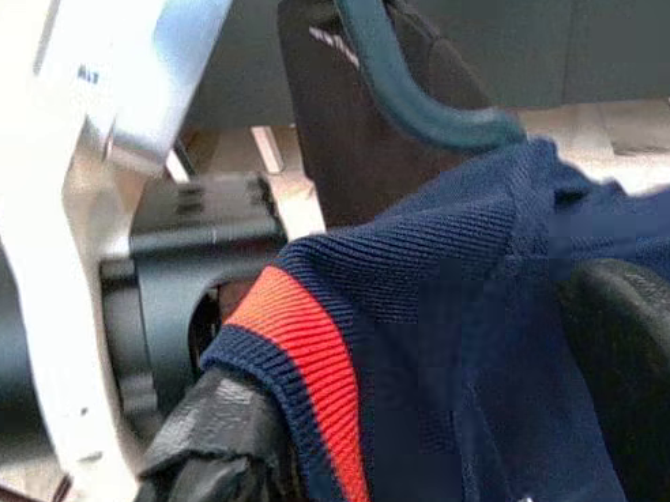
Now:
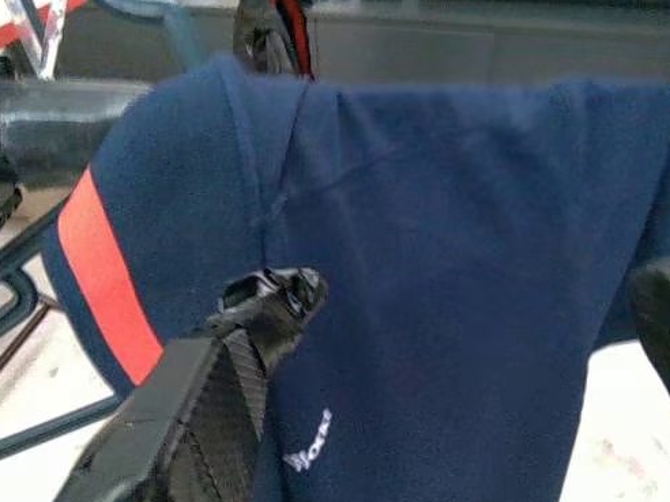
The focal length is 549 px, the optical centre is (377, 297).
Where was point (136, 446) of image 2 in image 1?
on the gripper
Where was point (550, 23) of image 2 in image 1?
out of view
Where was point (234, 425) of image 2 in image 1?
on the gripper
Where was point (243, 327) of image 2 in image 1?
on the gripper
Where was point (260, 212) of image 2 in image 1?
hidden
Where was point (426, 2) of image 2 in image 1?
out of view
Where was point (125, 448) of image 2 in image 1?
on the gripper
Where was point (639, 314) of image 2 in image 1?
on the gripper
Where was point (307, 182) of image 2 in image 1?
out of view
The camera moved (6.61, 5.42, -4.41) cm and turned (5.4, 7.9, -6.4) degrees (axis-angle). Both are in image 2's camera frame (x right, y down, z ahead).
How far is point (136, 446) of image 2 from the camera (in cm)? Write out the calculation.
Match in image 1: it moves with the camera, so can't triangulate
Estimated depth ≈ 6.2 cm
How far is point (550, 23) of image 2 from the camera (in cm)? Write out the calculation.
Match in image 1: out of view, so can't triangulate
Estimated depth ≈ 92.5 cm
